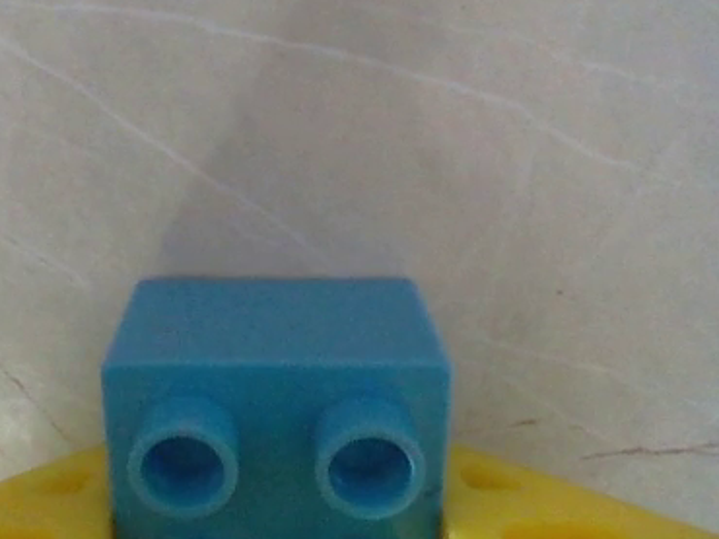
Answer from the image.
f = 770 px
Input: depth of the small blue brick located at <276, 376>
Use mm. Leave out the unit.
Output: 70
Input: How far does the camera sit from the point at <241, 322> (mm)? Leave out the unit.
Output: 76
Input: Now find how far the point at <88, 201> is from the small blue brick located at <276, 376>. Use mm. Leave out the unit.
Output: 30
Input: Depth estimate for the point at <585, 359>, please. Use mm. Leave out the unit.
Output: 93
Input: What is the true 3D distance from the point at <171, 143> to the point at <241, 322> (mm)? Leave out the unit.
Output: 21
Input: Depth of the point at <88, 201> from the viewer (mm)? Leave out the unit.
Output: 81
